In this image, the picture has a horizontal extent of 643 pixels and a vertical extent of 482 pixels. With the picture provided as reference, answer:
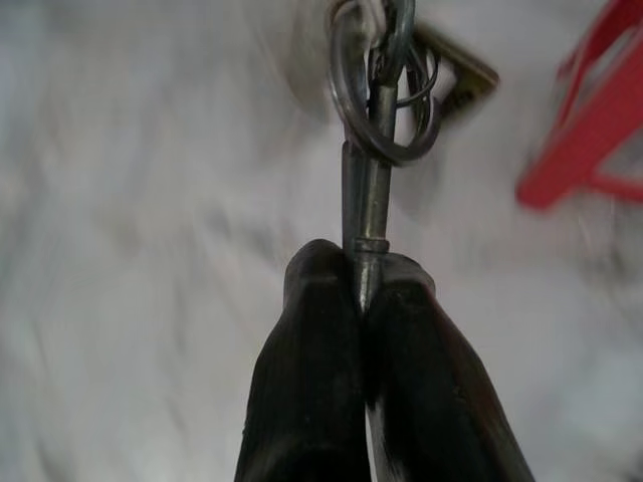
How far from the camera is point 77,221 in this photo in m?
0.883

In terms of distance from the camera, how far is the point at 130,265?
832mm

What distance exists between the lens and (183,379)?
749 millimetres

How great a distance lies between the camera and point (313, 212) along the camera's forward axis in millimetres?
799

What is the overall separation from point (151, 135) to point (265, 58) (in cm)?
31.5

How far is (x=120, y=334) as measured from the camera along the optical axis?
2.610 ft

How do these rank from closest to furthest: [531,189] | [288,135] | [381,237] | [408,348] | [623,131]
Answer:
[408,348], [381,237], [623,131], [531,189], [288,135]

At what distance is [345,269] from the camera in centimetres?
8.2

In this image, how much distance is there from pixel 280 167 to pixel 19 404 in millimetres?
696

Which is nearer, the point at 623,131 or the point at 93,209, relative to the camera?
the point at 623,131

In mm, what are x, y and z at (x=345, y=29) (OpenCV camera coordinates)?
(4, -40, 77)

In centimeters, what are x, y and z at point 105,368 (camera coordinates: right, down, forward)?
(-42.7, 24.9, 78.2)

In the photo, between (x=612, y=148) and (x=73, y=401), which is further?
(x=73, y=401)

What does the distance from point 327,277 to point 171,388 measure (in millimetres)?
778

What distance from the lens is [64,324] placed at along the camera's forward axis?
81.8cm

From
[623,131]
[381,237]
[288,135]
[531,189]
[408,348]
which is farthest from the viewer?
[288,135]

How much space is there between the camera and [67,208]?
0.898 meters

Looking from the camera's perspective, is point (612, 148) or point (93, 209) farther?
point (93, 209)

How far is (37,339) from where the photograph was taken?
32.21 inches

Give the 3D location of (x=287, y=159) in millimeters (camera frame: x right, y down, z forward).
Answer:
(-79, -167, 844)

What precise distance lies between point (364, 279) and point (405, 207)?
2.370ft

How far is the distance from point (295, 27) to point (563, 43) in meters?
0.581

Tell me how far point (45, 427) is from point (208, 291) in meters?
0.404
